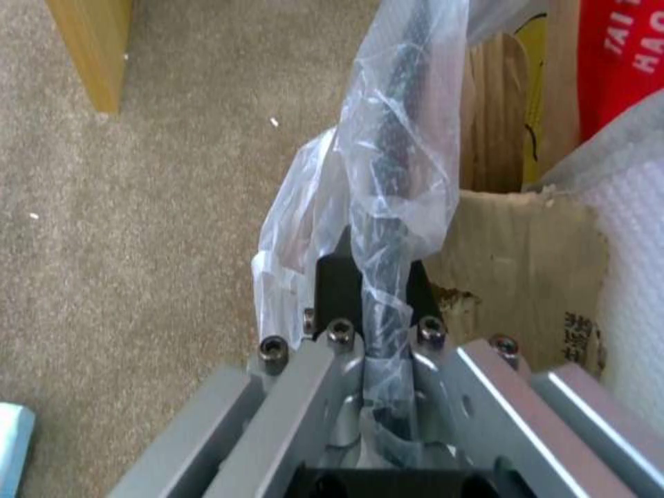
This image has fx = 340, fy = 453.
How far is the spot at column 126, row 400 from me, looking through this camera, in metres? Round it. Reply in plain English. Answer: The z-distance from the camera to the spot at column 126, row 400 is 0.31 metres.
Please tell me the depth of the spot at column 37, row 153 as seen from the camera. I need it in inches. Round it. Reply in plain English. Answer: The spot at column 37, row 153 appears at a camera distance of 14 inches.
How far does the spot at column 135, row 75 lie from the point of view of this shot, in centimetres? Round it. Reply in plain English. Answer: The spot at column 135, row 75 is at a depth of 41 centimetres.
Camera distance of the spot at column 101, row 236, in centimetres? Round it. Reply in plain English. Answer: In this image, the depth of the spot at column 101, row 236 is roughly 35 centimetres.
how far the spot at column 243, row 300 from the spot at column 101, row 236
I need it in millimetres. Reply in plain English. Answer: The estimated distance from the spot at column 101, row 236 to the spot at column 243, row 300 is 154 millimetres.
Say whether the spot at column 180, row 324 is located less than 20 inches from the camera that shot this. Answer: yes
